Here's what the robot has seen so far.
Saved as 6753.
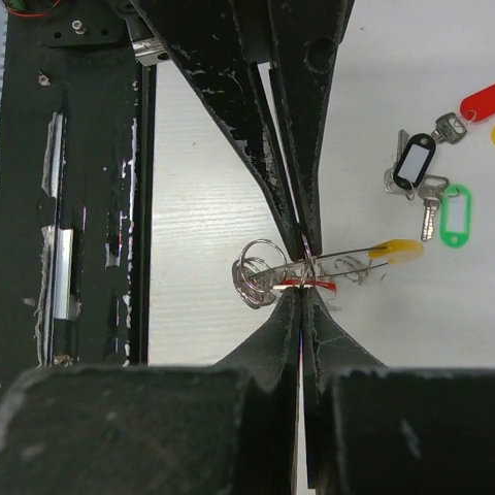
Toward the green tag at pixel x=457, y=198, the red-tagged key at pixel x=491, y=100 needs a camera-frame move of 3.0 cm to the left, 7.8 cm down and 0.7 cm back.
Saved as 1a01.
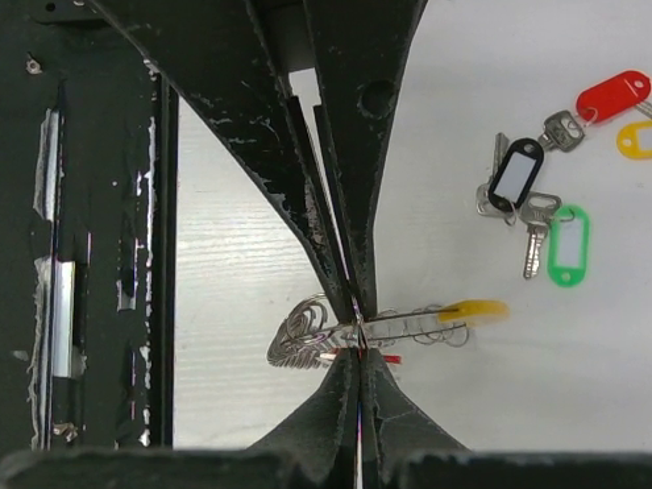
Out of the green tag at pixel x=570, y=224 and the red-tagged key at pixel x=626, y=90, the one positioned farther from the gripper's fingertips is the red-tagged key.
